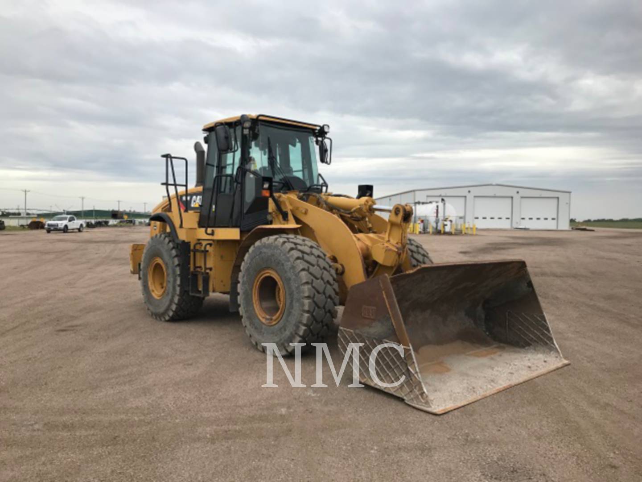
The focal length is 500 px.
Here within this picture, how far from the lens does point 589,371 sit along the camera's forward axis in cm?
507

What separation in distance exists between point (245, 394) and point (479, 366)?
2293mm

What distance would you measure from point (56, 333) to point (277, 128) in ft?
13.6

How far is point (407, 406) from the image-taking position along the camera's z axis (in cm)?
414

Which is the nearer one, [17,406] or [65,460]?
[65,460]

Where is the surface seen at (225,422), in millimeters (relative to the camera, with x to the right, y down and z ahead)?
(-737, 1401, 3852)

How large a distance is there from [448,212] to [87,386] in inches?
1649

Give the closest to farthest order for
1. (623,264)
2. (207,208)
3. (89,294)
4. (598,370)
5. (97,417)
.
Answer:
(97,417) < (598,370) < (207,208) < (89,294) < (623,264)

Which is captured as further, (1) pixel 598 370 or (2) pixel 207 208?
(2) pixel 207 208

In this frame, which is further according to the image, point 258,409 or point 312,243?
point 312,243

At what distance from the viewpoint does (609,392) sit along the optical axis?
4496 mm

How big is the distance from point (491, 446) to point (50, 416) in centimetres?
337

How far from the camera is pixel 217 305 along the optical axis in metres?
9.15

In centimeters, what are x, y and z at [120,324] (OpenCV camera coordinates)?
(-302, 125, 752)

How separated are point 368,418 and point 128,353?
128 inches

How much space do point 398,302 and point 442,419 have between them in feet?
4.52

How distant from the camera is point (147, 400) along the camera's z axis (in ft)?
14.2

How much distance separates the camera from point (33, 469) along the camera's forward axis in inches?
124

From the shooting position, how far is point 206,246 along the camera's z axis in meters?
7.30

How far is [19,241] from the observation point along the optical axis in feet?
92.9

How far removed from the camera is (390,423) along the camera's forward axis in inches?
150

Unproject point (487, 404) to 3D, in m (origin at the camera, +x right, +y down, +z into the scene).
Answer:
(1.39, 1.37, 4.19)

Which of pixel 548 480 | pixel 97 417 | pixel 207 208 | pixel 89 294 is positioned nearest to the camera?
pixel 548 480
